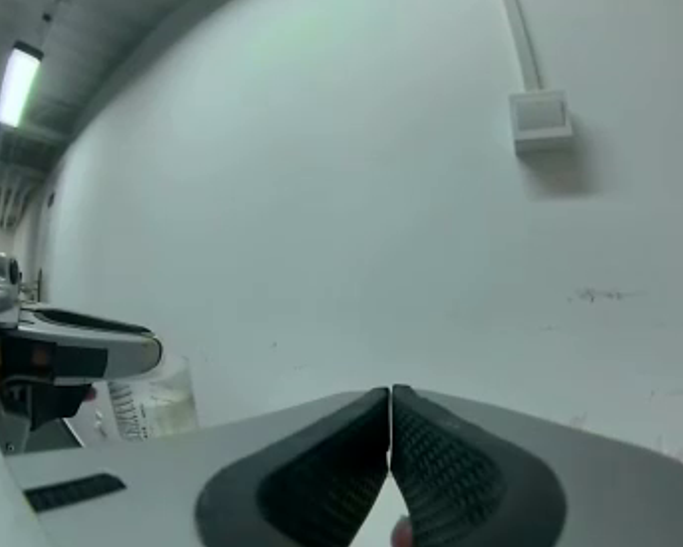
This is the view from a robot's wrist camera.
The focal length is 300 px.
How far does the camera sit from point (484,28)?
about 40.5 centimeters
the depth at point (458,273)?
about 42.7 centimeters
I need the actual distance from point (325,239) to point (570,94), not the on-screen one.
about 49.3 centimeters
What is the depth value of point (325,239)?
about 56.0 centimeters
